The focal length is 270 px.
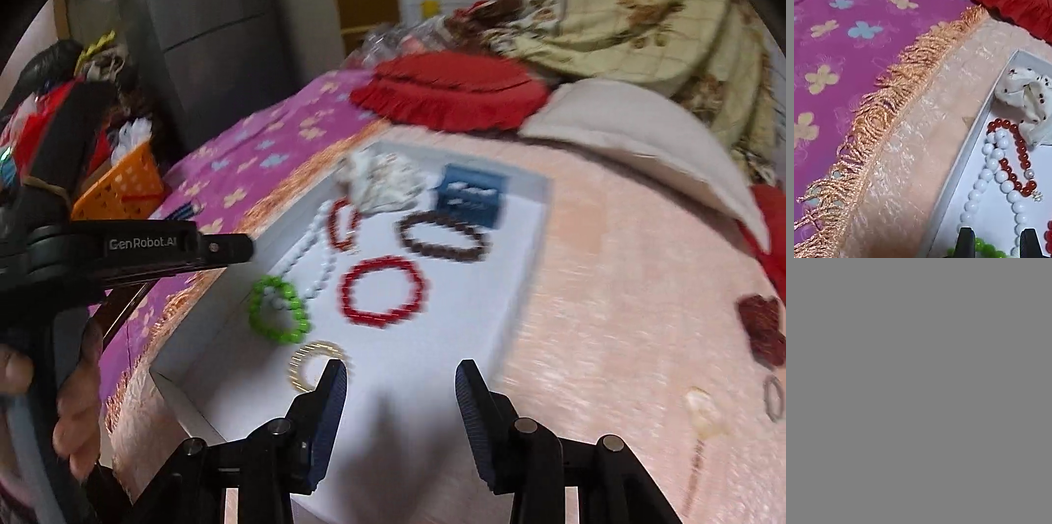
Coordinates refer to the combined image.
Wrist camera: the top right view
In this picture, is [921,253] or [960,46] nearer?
[921,253]

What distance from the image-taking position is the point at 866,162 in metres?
0.206

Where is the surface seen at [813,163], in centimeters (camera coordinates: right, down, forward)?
(-9.0, 2.4, 20.4)

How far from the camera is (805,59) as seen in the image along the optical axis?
27.9 cm

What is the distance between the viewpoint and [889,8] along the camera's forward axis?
36.2 cm

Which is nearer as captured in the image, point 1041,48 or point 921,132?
point 921,132

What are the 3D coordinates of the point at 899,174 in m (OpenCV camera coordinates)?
(-0.018, 0.034, 0.202)

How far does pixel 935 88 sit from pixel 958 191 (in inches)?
4.40

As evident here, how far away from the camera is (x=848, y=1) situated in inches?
14.40

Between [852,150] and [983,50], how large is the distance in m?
0.200

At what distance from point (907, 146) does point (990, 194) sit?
7.7 centimetres

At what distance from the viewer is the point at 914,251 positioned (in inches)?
6.58

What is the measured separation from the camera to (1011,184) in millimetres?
193

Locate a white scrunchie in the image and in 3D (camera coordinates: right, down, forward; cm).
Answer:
(1037, 102), at (9.0, -2.3, 20.0)

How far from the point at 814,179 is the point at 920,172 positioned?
84 millimetres

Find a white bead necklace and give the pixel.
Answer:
(988, 176)

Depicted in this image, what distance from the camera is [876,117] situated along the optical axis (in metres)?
0.235

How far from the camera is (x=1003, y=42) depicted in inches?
13.22

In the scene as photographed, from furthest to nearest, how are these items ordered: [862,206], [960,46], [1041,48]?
[1041,48]
[960,46]
[862,206]
